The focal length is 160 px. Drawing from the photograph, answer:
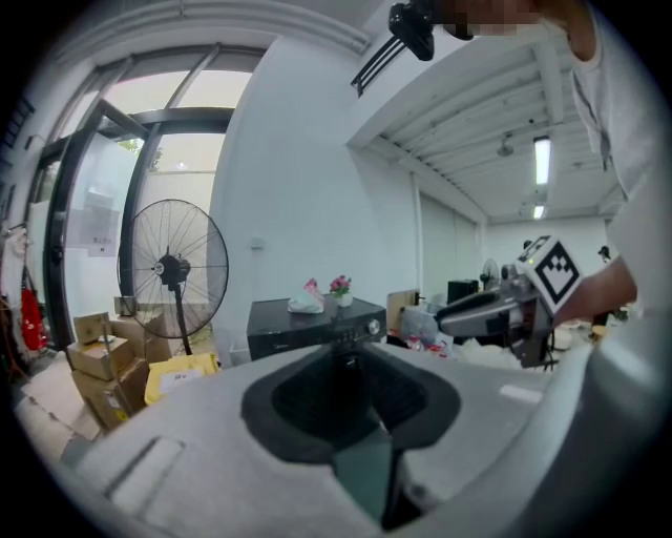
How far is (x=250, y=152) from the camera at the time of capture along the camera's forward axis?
1.007m

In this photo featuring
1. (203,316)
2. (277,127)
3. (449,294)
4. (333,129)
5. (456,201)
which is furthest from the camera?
(456,201)

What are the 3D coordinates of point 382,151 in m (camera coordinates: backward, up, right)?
(-1.600, 1.364, 0.503)

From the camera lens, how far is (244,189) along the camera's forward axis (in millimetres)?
1016

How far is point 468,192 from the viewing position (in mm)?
2754

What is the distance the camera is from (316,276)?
4.321 ft

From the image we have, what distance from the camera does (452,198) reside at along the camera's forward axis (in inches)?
105.48

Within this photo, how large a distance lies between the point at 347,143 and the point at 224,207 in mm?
1349

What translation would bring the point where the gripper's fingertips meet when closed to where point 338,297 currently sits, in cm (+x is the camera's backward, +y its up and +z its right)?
(-64.2, -9.6, -1.6)

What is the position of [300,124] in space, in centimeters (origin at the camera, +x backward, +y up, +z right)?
(-118.1, 135.6, -37.5)

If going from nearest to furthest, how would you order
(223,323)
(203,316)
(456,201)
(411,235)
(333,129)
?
(203,316) < (223,323) < (333,129) < (411,235) < (456,201)

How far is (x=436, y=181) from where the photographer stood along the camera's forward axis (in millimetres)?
2178

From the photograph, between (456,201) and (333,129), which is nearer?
(333,129)

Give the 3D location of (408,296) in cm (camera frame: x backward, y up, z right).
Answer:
(-190.2, -38.1, 87.4)

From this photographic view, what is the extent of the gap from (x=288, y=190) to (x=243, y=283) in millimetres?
803

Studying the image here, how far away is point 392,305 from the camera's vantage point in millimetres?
1764

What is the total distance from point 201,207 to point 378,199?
1767 millimetres

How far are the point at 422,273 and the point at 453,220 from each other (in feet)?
6.675

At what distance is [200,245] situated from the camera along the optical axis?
73.2 centimetres

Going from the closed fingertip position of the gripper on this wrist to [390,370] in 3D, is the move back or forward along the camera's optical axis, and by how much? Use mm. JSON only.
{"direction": "back", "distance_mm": 41}

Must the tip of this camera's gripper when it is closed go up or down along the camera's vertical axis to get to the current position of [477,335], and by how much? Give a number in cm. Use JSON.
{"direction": "down", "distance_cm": 3.2}

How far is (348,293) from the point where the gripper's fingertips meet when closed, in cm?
65.6

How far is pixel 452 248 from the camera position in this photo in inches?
116.59

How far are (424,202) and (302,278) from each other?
7.881ft

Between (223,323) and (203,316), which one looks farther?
(223,323)

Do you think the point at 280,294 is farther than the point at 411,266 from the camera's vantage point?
No

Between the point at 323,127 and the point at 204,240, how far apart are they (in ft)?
4.978
